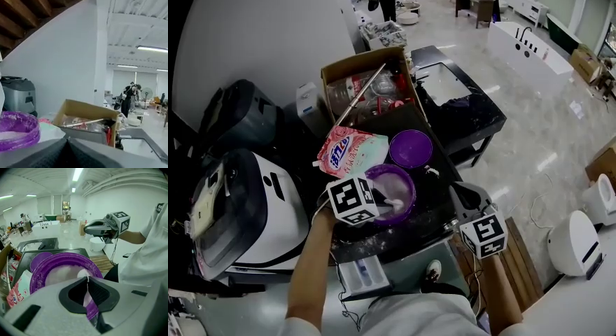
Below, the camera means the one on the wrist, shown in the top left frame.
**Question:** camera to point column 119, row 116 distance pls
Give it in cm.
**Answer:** The depth is 102.6 cm.

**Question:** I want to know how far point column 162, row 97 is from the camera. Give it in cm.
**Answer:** Depth: 505.9 cm.

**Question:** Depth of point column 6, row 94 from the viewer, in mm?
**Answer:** Its depth is about 992 mm.

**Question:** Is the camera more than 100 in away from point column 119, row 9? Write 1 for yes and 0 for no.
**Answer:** 0

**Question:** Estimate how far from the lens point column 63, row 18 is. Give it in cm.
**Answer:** I'd say 146.2 cm.

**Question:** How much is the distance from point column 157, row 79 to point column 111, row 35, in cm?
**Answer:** It's about 383.9 cm.

